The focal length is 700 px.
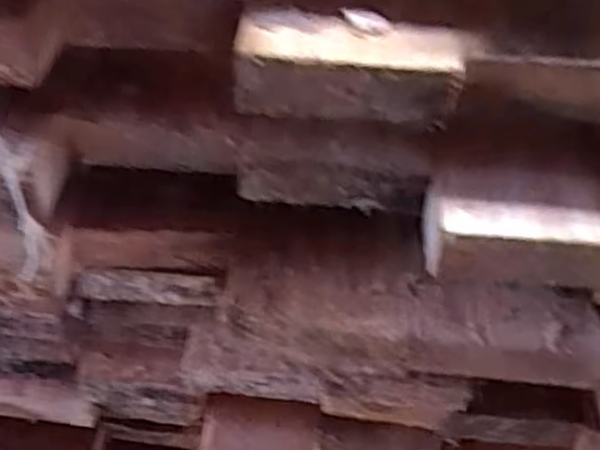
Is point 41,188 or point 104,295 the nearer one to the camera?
point 41,188

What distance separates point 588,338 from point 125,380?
21.3cm

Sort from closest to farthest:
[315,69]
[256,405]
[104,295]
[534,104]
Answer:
[315,69] < [534,104] < [104,295] < [256,405]

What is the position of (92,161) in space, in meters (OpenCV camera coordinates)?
(-0.071, -0.022, 0.239)

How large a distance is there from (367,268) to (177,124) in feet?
0.265

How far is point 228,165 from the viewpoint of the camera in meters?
0.239

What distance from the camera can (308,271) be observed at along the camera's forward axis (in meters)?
0.241

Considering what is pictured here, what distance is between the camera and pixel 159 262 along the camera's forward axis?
10.27 inches

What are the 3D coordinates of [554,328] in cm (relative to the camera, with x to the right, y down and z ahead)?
(8.2, 3.4, 23.1)

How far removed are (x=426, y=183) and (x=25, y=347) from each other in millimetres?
224

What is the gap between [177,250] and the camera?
256 millimetres

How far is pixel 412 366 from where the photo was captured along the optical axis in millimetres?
236

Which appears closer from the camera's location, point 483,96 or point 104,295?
point 483,96

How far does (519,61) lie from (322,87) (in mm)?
56

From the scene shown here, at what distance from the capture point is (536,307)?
0.237 m

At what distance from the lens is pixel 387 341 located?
226 millimetres

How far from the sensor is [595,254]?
0.210 metres

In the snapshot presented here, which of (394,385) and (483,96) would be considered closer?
(483,96)

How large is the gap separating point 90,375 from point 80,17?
18.9 centimetres

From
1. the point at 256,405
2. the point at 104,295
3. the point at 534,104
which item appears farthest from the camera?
the point at 256,405

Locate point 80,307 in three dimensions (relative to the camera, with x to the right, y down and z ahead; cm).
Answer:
(-10.0, 3.8, 31.4)

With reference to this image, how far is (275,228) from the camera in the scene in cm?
25.0

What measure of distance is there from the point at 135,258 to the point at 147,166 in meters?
0.038
